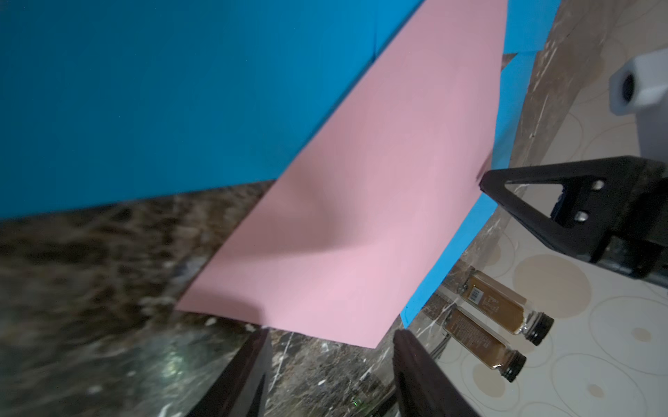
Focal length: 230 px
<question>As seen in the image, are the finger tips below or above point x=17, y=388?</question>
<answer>The finger tips appear above point x=17, y=388 in the image.</answer>
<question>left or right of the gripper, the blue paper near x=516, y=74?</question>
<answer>Hmm, right.</answer>
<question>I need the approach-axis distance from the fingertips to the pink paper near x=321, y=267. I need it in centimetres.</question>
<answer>The pink paper near x=321, y=267 is 2.3 cm ahead.</answer>
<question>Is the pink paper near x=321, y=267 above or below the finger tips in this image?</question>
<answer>In the image, the pink paper near x=321, y=267 is above the finger tips.</answer>
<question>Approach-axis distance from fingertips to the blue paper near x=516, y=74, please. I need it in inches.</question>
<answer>About 4.8 in along the axis.</answer>
